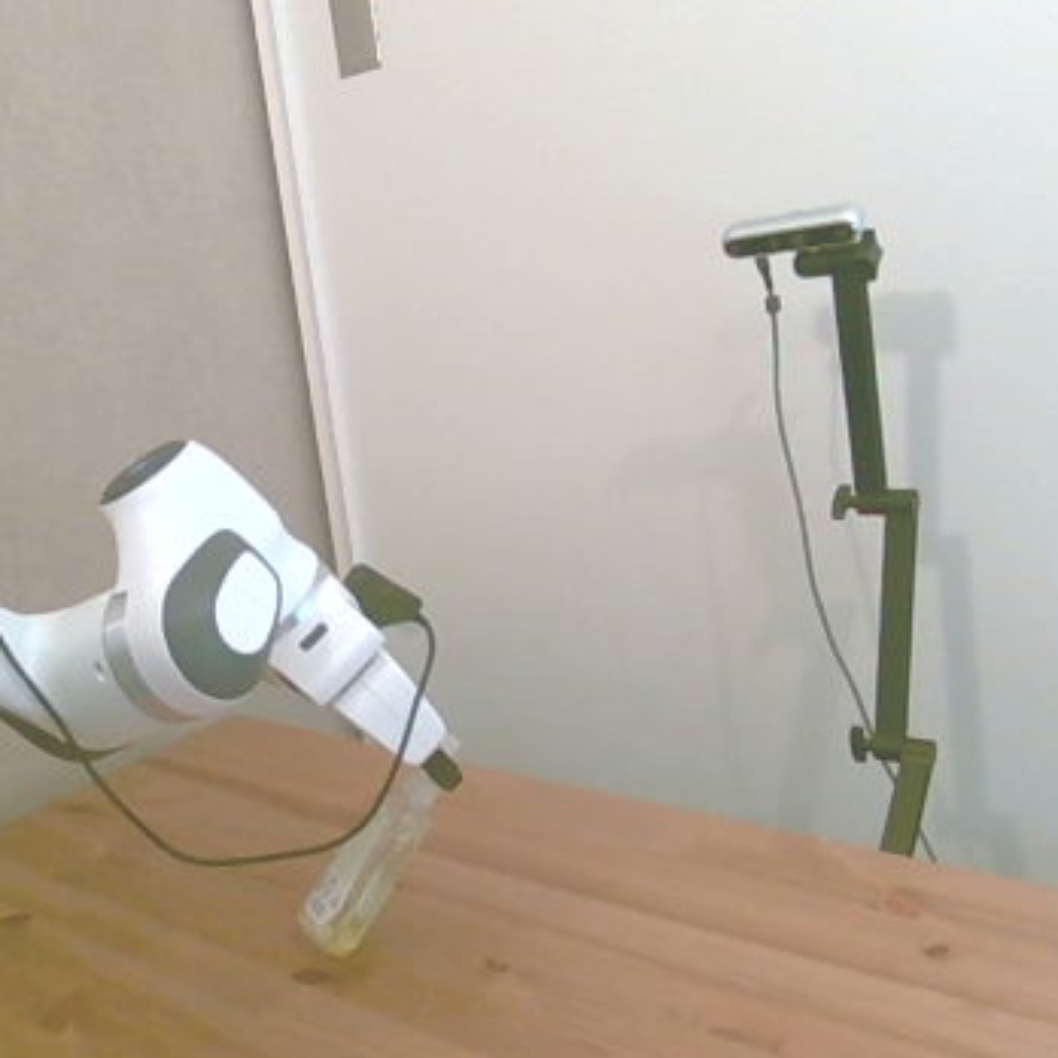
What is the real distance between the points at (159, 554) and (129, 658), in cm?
6.4
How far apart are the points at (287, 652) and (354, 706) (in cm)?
5.9
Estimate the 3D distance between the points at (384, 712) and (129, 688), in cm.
16.7
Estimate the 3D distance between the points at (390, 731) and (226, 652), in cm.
14.0
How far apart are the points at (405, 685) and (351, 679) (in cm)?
3.6
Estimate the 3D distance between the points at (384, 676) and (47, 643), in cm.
21.2
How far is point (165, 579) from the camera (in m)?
0.70
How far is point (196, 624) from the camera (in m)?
0.69
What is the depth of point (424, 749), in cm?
80.0
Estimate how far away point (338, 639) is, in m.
0.78
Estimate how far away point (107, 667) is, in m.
0.71
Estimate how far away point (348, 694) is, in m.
0.78
